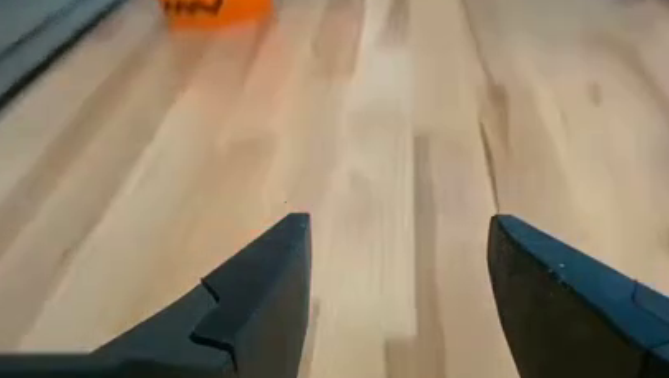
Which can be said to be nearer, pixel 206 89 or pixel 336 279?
pixel 336 279

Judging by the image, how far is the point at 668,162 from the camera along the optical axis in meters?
0.291

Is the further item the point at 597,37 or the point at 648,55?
the point at 597,37

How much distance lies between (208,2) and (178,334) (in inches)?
19.19

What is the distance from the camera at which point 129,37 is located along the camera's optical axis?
504 mm

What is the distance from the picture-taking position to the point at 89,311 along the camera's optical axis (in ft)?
0.832

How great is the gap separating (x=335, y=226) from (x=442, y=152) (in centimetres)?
8.6

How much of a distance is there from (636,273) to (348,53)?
0.909 feet

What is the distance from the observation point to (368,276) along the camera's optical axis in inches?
9.92

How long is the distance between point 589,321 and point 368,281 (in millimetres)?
183

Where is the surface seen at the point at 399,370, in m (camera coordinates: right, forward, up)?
(0.026, 0.214, -0.071)

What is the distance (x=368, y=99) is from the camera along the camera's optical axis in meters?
0.375

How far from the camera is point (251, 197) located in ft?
0.998

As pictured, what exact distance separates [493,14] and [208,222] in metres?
0.328

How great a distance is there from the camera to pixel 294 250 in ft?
0.292

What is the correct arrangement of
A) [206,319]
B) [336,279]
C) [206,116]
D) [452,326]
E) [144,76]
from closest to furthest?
[206,319], [452,326], [336,279], [206,116], [144,76]

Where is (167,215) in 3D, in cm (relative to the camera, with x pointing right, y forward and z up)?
(-9.1, 30.0, -1.4)

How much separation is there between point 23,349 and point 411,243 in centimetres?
17.8

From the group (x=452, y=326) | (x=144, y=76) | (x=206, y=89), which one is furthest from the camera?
(x=144, y=76)

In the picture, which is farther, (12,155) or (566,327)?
(12,155)

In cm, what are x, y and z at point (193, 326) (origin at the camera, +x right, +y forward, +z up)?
(-1.7, 6.6, -1.6)

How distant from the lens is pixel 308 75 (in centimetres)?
41.1

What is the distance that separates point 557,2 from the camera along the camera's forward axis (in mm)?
480
